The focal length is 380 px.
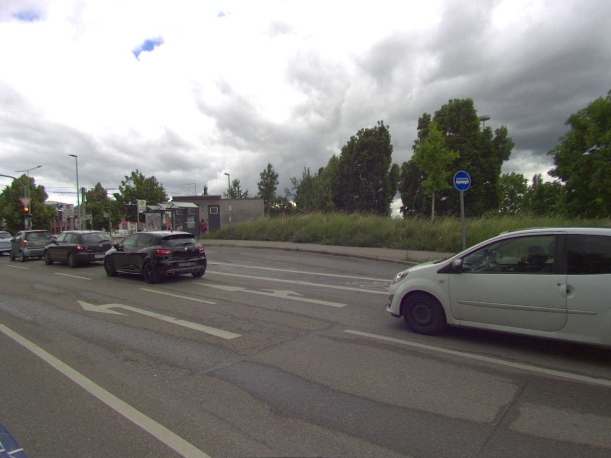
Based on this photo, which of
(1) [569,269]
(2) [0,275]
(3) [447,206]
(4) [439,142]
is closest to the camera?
(1) [569,269]

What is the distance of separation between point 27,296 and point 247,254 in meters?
10.1

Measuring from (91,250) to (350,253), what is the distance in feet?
34.6

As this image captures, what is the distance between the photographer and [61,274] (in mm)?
12917

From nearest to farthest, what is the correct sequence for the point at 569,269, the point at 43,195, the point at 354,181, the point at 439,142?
the point at 569,269
the point at 439,142
the point at 354,181
the point at 43,195

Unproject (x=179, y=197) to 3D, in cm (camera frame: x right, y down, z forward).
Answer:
(-1122, -273, 3333)

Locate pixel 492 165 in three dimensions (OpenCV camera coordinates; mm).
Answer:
(11791, -3930, 24732)

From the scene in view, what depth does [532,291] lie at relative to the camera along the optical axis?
4476 mm

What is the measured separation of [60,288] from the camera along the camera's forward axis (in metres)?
9.78

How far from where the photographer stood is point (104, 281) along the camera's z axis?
36.0 feet

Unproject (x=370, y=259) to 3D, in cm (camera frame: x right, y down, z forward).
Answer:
(251, 117, 1501)

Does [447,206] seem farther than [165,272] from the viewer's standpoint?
Yes

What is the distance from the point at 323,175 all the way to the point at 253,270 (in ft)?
106

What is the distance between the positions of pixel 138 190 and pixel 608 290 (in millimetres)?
39995

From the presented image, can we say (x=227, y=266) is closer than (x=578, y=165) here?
Yes

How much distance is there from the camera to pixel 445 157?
1955 centimetres

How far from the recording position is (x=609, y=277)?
4072mm

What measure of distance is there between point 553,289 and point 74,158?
39424mm

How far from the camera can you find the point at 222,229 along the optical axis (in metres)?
35.3

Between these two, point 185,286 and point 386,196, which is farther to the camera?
point 386,196

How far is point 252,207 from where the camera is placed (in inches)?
1429

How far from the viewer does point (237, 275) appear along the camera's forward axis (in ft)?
38.2

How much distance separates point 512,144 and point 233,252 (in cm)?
1918
